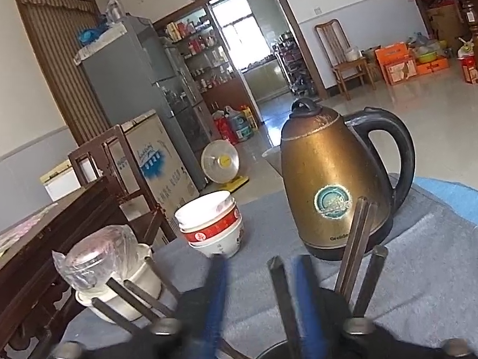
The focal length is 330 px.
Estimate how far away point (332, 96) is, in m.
4.512
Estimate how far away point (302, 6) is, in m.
4.167
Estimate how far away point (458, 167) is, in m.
1.641
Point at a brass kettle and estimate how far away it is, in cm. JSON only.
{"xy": [331, 161], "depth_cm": 44.8}
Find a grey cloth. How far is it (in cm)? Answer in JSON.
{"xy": [447, 280], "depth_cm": 34.8}
